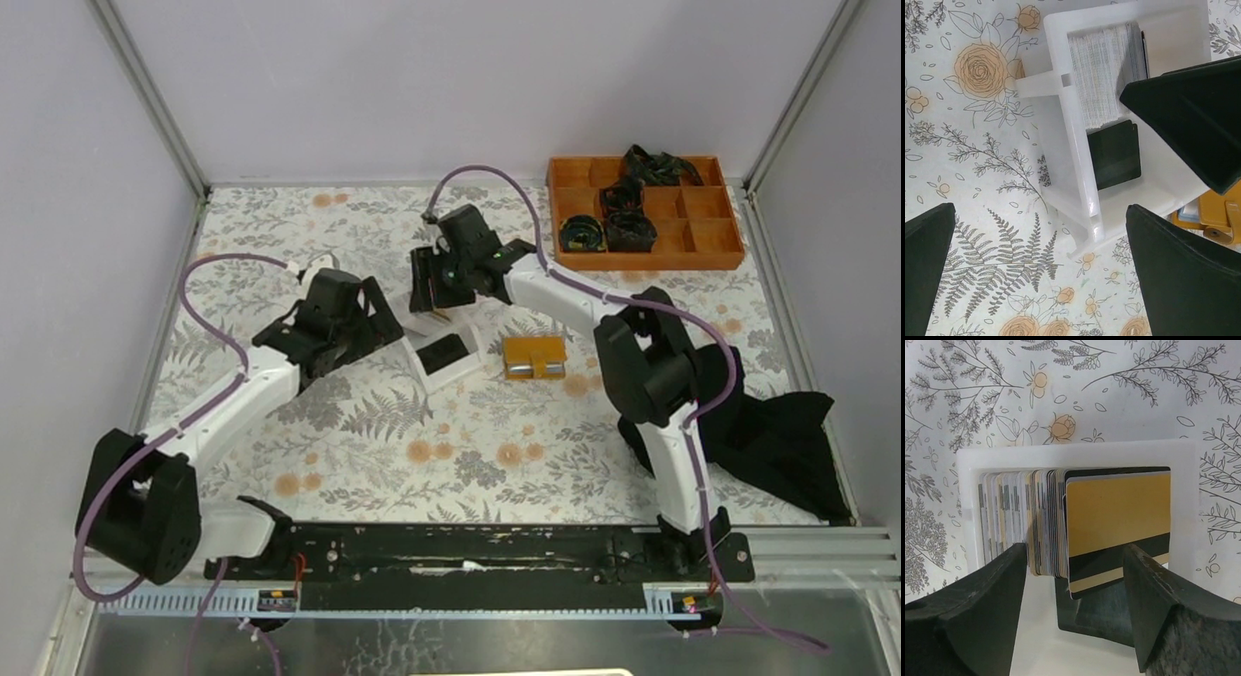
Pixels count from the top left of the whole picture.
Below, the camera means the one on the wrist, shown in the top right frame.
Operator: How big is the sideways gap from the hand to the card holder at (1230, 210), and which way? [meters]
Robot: 0.199 meters to the right
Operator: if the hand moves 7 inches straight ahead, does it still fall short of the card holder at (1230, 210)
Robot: no
